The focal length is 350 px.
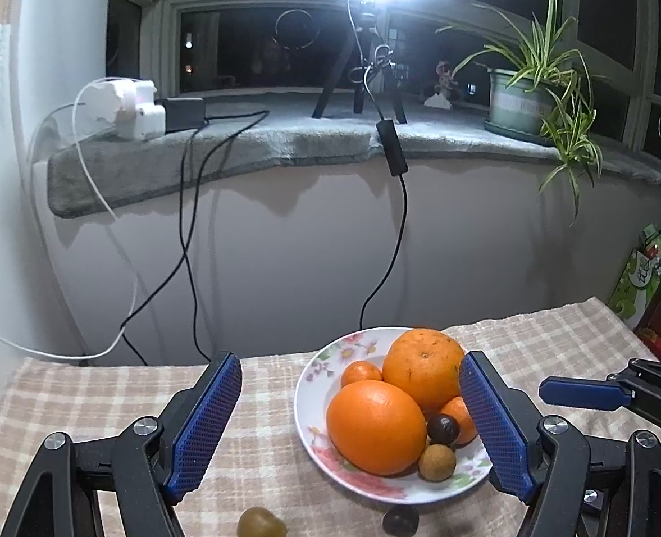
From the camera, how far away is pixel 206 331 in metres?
0.50

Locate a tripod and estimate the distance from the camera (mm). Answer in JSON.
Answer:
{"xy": [367, 22], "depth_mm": 406}

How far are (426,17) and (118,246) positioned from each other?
1142mm

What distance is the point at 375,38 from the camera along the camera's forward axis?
1.350 feet

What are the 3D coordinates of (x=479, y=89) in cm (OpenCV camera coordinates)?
(52.1, -63.6, 102.0)

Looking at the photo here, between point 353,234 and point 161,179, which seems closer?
point 161,179

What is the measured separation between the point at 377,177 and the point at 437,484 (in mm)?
348

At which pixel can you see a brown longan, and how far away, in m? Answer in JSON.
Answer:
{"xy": [436, 463], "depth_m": 0.198}

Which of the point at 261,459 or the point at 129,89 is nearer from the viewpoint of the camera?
the point at 261,459

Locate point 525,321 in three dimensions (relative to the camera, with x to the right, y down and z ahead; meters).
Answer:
(0.251, 0.070, 0.393)

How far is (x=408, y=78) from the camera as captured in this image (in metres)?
1.02

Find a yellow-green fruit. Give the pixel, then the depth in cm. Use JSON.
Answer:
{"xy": [261, 528], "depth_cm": 17.1}

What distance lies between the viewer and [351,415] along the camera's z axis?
217 millimetres

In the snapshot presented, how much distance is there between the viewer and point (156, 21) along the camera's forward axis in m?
0.75

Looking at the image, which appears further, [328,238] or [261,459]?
[328,238]

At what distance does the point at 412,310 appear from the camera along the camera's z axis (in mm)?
555

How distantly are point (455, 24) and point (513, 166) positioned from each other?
0.87 m

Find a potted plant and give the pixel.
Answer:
(532, 81)

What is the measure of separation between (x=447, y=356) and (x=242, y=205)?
0.29m

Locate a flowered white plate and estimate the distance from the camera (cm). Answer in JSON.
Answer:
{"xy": [317, 368], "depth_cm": 29.0}

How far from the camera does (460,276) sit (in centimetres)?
53.9

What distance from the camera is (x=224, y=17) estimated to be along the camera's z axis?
2.794 feet

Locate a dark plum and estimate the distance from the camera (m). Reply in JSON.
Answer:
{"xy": [401, 520], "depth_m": 0.183}
